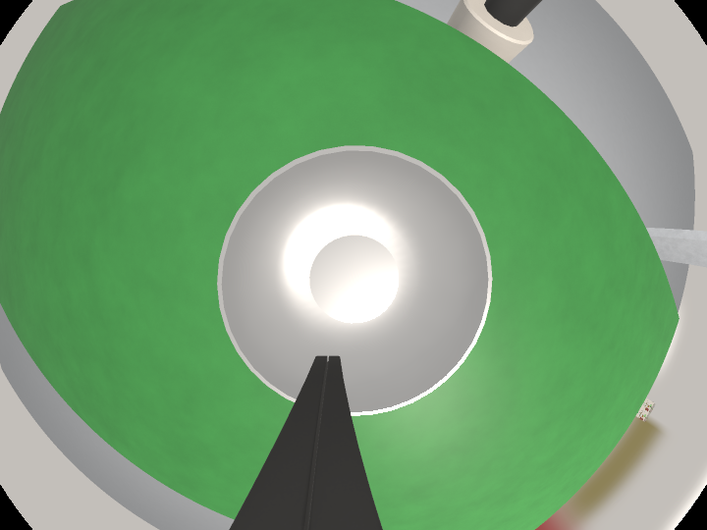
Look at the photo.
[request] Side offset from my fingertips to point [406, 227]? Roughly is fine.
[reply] 5 centimeters right
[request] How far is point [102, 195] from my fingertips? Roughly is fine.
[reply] 28 centimeters
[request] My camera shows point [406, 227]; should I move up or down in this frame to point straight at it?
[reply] up
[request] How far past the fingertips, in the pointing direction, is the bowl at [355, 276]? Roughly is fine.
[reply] 9 centimeters
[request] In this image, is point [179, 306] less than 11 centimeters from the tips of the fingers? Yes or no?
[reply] no
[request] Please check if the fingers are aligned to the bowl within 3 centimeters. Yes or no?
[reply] yes
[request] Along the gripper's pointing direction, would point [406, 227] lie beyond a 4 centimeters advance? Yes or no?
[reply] yes
